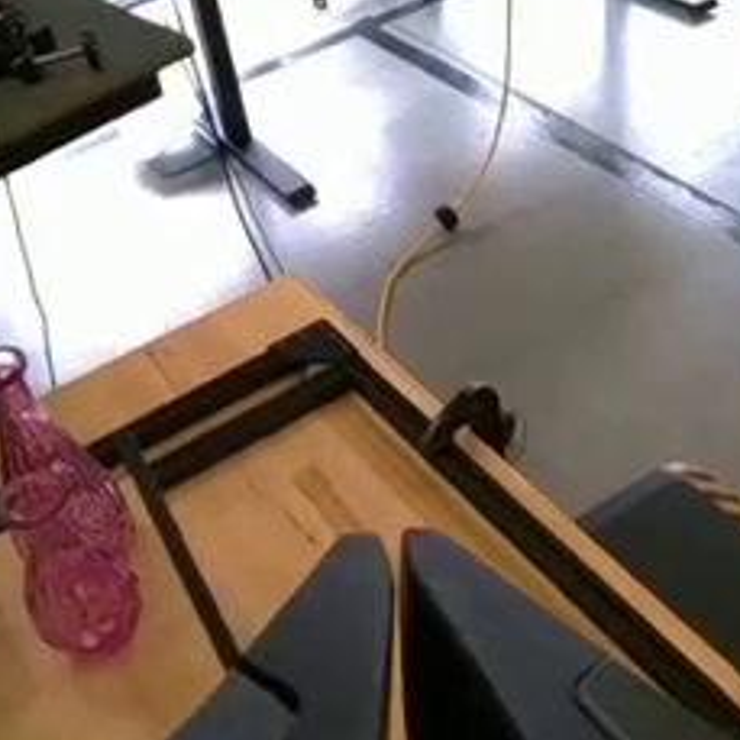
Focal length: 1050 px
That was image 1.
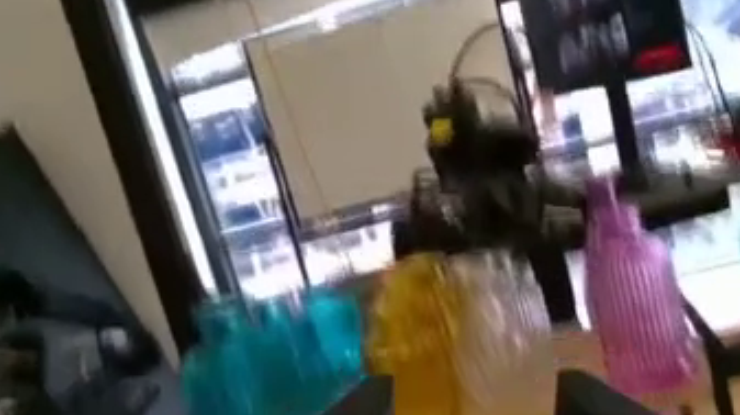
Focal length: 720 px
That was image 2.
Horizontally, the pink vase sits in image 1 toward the left.
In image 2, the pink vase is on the right.
